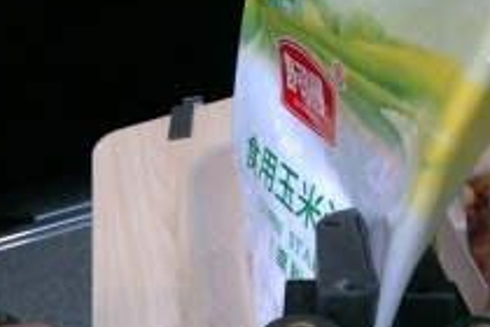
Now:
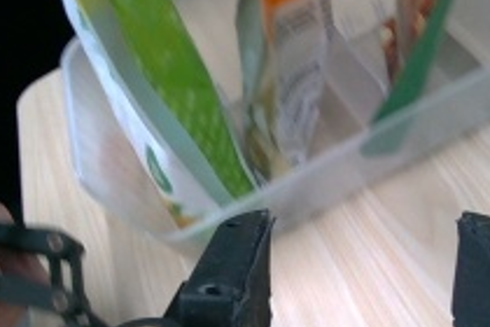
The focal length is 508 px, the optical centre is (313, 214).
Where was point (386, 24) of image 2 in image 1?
[468, 182]
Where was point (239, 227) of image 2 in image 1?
on the gripper
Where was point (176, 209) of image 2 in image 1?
out of view
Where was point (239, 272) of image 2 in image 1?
on the gripper
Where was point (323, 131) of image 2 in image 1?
hidden
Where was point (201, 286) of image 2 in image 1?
on the gripper
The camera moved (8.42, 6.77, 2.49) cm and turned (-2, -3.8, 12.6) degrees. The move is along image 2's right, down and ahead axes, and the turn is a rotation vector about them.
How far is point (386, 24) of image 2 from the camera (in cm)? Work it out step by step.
Same point in image 1: (468, 182)
Lens distortion: small
Without the rotation = (468, 182) rotated by (2, 3.8, -12.6) degrees = (493, 126)
Shift in x = 493 - 386 = 107 px
Pixels from centre = 493 - 313 = 180 px
Depth = (focal length * move right - pixels from centre * move ahead) / shift = (508 * 8.42 - 180 * 2.49) / 107 = (4277.36 - 448.2) / 107 = 3829.16 / 107 = 35.8 cm
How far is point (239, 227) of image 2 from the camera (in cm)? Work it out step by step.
Same point in image 1: it moves with the camera, so can't triangulate
Depth ≈ 9.4 cm
